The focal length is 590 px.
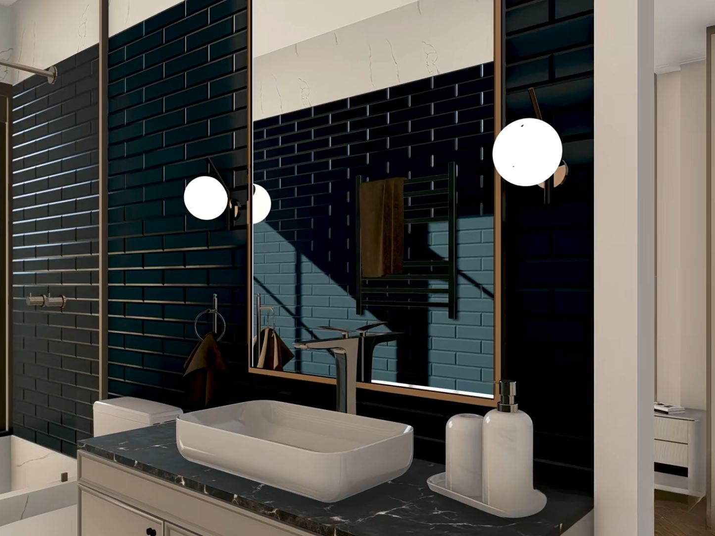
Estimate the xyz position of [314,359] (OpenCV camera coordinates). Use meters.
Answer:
(-0.15, 0.31, 1.97)

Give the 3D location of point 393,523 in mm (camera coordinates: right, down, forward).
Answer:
(73, 526, 1211)

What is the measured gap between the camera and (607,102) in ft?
4.57

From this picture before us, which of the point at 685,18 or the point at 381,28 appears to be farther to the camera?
the point at 685,18

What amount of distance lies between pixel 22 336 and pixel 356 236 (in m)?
1.88

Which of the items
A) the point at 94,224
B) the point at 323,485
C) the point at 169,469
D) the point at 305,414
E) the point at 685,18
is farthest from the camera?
the point at 685,18

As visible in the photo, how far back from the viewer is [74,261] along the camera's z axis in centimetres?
291

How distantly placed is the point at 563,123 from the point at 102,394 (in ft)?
7.92

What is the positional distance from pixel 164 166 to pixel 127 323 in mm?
774

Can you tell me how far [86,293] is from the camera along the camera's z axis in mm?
2871

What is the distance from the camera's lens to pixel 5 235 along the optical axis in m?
2.66

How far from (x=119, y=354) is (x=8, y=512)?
807mm

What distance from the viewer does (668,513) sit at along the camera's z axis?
12.8 ft

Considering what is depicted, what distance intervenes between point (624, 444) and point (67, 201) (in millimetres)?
2735

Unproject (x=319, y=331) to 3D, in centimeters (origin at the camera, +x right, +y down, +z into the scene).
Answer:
(-13, 21, 196)

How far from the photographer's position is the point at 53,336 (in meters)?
2.90

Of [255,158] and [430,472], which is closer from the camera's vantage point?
[430,472]

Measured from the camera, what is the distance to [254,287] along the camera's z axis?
218 cm

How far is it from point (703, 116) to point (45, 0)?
414 cm

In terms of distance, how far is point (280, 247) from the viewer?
6.89ft

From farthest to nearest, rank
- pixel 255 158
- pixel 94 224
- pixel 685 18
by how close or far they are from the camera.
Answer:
1. pixel 685 18
2. pixel 94 224
3. pixel 255 158

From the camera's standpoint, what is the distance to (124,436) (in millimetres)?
1834

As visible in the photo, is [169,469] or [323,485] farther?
[169,469]
